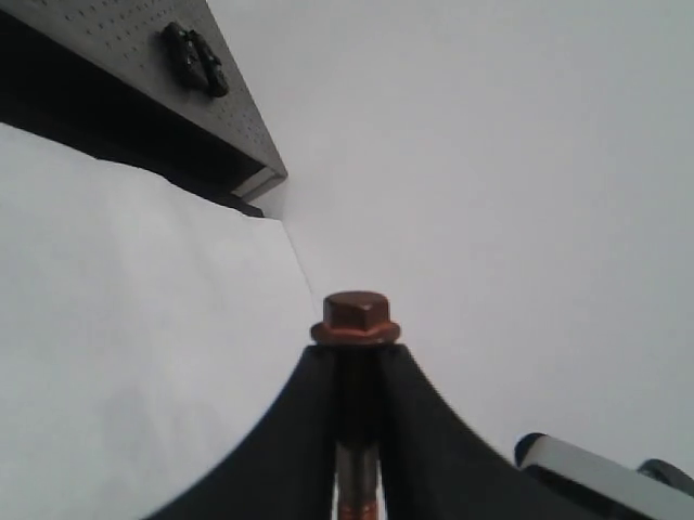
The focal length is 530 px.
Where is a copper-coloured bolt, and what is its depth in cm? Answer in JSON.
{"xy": [358, 314], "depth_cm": 11.1}
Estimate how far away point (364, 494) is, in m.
0.12
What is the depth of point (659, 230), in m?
0.65
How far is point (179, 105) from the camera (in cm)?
61.4
